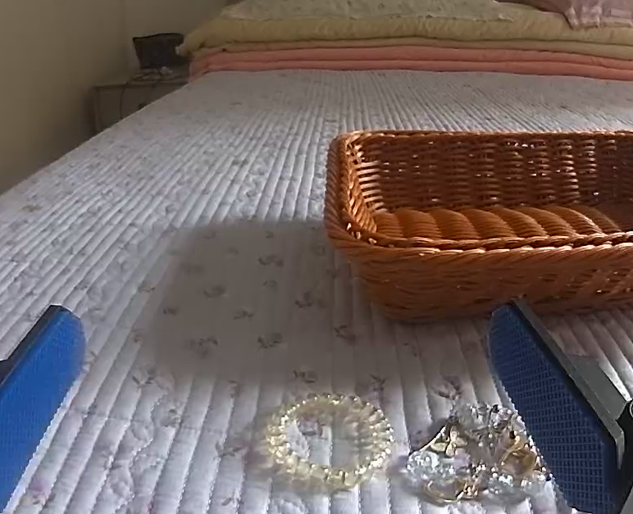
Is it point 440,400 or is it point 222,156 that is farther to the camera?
point 222,156

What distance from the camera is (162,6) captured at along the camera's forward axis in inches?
71.49

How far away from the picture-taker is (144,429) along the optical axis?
20.6cm

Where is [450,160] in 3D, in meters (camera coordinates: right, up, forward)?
(0.104, 0.072, 0.376)

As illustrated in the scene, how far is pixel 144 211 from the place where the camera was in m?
0.41

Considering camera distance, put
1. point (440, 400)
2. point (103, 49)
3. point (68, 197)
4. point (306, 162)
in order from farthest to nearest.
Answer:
1. point (103, 49)
2. point (306, 162)
3. point (68, 197)
4. point (440, 400)

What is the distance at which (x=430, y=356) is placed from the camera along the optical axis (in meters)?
0.25

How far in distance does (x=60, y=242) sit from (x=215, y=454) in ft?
0.80

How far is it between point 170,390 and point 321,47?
42.14 inches

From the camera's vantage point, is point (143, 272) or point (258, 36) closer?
point (143, 272)

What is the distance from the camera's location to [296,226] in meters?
0.39

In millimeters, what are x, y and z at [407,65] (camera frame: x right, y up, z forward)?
(220, 447, 1121)

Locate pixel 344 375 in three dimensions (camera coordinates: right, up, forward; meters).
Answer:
(0.014, -0.058, 0.241)

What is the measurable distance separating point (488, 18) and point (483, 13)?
23mm

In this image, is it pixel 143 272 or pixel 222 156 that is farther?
pixel 222 156

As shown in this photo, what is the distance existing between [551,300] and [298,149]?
37.0 cm

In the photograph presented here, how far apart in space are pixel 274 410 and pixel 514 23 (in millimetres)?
1181

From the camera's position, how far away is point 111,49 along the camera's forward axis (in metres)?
1.78

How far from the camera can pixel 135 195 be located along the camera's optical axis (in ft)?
1.46

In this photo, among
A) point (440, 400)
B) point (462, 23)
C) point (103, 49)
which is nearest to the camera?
point (440, 400)

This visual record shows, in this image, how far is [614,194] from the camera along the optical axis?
0.37 metres

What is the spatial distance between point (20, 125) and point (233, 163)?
46.05 inches

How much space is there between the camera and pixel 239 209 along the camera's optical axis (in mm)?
416
